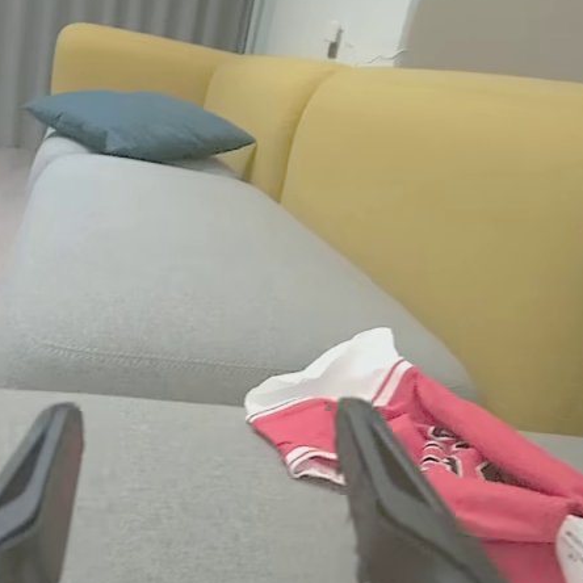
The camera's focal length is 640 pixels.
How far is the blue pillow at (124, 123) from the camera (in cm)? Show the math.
Real size: about 62.8 cm
Endpoints: (28, 111), (254, 140)
Size in the image = sqrt((254 - 28)^2 + (140 - 111)^2) = 228 px
Depth = focal length * real size / size in the image = 640 * 62.8 / 228 = 176.3 cm
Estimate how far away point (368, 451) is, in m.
0.09
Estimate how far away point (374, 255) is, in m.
1.10
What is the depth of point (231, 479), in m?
0.38
